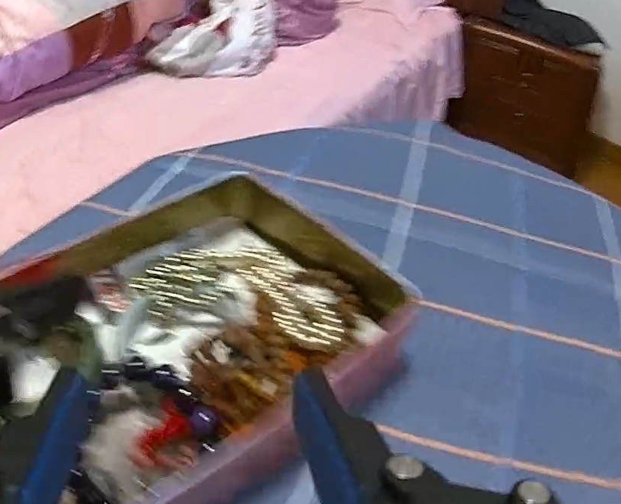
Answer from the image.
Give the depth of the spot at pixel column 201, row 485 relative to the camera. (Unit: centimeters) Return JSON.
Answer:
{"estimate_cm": 15.3}
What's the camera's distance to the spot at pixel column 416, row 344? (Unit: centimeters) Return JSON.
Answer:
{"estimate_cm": 25.4}
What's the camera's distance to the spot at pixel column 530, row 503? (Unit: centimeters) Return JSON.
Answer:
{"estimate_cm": 7.2}
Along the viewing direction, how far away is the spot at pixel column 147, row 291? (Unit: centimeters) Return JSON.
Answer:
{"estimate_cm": 24.7}
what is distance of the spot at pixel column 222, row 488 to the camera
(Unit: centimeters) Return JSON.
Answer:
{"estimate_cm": 16.9}
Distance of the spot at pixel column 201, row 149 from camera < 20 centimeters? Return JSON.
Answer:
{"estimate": false}
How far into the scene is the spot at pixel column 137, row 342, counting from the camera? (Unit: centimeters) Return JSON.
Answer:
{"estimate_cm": 23.4}
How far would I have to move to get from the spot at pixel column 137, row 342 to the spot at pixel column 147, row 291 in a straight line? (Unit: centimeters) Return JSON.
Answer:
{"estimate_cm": 3.0}
